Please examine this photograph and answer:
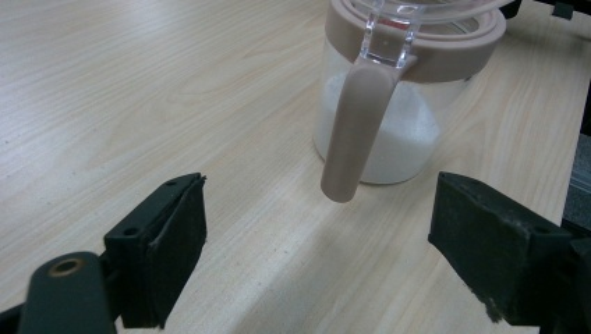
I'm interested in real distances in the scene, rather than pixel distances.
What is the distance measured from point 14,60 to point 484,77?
406 mm

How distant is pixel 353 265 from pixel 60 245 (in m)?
0.148

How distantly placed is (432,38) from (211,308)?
14.9 centimetres

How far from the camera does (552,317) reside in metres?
0.066

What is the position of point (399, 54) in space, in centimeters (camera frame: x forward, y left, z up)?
(10.9, -3.7, 4.1)

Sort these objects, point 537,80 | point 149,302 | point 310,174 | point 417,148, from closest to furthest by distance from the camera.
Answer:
point 149,302, point 417,148, point 310,174, point 537,80

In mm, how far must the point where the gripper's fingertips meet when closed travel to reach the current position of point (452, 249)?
47

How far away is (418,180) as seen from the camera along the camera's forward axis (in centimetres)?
19.2

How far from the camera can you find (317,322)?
0.447 ft

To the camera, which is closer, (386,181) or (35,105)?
(386,181)

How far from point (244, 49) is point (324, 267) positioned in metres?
0.216

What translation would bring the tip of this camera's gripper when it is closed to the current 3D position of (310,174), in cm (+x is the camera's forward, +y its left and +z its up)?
(7.8, 0.1, 0.3)

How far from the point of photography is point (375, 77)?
0.109 m

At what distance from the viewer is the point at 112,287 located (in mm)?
62

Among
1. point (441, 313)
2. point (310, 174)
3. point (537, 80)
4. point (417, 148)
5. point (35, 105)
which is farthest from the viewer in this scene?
point (537, 80)

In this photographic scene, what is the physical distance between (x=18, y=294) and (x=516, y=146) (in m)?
0.300

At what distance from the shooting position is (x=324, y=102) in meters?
0.175

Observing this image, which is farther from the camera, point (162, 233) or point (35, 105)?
point (35, 105)

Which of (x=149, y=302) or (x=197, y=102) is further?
(x=197, y=102)

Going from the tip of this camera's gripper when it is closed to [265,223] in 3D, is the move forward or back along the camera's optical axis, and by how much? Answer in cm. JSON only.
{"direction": "forward", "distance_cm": 5.4}

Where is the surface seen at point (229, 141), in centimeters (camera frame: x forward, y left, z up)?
(20.5, 4.5, 1.8)

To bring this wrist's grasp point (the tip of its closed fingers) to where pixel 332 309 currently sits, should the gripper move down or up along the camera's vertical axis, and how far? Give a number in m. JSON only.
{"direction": "down", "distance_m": 0.059}

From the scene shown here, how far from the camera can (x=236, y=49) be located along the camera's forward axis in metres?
0.281

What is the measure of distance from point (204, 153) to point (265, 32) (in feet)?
0.561

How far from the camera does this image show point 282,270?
0.495 ft

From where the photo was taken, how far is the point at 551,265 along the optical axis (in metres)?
0.063

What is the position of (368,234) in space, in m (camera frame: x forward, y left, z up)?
(0.166, -0.040, -0.037)
